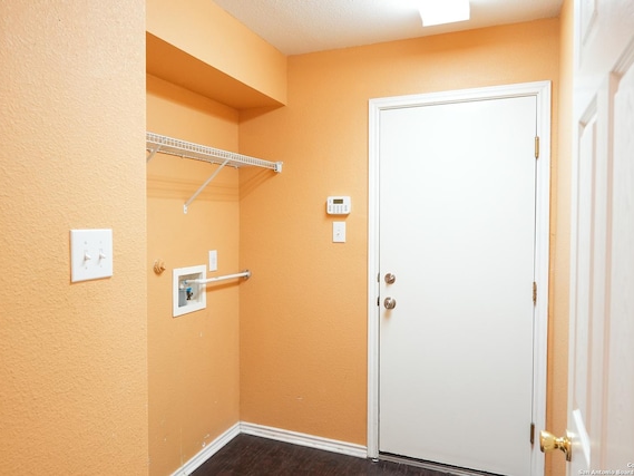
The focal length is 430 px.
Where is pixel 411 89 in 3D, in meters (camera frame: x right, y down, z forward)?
(0.53, -0.82, 2.40)

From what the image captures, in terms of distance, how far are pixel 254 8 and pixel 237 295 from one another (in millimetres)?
1676

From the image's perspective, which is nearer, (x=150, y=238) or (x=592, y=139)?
(x=592, y=139)

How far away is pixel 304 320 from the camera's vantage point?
2.69m

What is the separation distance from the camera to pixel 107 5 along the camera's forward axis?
996 millimetres

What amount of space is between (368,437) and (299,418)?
45cm

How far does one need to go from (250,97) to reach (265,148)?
1.12 ft

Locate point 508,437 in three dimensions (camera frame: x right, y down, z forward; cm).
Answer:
(101, 105, 228)

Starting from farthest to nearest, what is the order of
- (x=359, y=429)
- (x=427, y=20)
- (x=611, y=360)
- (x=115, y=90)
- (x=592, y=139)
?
(x=359, y=429), (x=427, y=20), (x=115, y=90), (x=592, y=139), (x=611, y=360)

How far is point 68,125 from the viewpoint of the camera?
2.99 ft

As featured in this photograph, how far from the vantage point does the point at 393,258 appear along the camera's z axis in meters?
2.48

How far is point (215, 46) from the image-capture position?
205cm

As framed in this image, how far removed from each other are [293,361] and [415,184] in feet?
4.32

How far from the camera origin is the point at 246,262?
2.82 metres

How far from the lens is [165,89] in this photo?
7.15 feet

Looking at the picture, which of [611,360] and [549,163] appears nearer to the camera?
[611,360]

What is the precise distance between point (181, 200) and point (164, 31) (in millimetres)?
837

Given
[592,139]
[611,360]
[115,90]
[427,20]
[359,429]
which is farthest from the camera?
[359,429]

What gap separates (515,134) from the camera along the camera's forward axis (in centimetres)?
223

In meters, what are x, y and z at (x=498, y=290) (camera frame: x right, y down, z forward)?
(0.96, 0.28, 2.28)

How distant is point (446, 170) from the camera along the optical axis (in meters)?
2.35

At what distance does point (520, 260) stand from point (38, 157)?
2140mm
